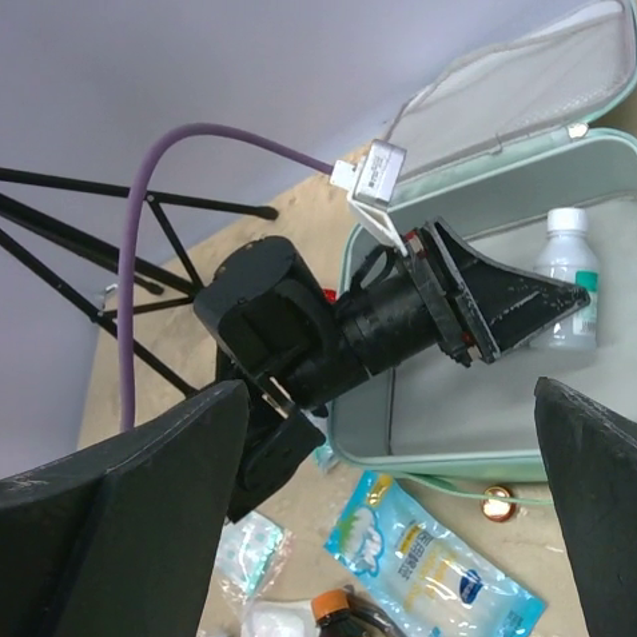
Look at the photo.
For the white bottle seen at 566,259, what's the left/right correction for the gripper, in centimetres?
12.3 centimetres right.
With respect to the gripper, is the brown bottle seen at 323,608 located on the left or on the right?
Left.
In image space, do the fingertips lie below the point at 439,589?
No.
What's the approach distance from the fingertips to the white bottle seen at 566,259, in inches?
7.5 inches.
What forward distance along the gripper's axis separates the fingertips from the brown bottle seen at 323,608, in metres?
0.012 metres.
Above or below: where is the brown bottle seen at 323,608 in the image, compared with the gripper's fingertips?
Below.
